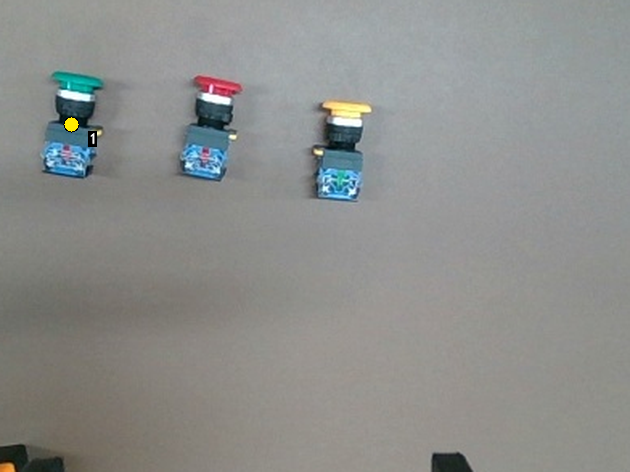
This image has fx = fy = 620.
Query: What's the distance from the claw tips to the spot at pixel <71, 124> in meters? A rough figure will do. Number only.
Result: 0.38
